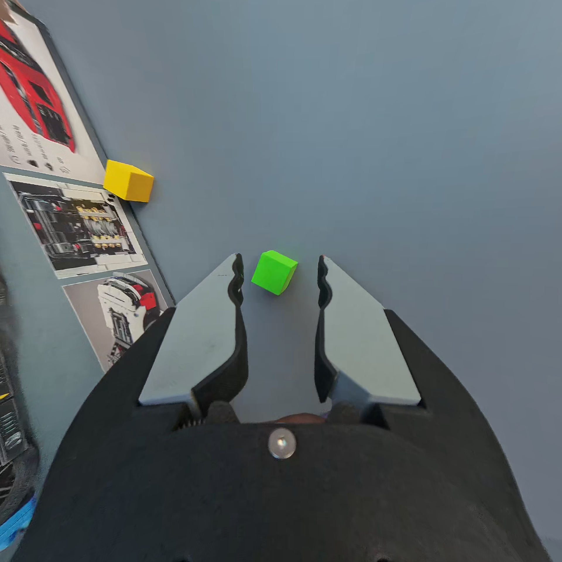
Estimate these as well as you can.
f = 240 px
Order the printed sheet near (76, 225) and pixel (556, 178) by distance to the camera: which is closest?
pixel (556, 178)
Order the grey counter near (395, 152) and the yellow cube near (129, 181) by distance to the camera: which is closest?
the grey counter
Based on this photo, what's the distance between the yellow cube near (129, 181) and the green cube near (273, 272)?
around 146 millimetres
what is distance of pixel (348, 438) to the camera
around 51 millimetres
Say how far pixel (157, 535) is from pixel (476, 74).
around 232 millimetres
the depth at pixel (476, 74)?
around 137 millimetres
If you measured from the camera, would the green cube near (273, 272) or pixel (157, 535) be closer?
pixel (157, 535)
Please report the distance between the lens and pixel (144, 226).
around 235 millimetres
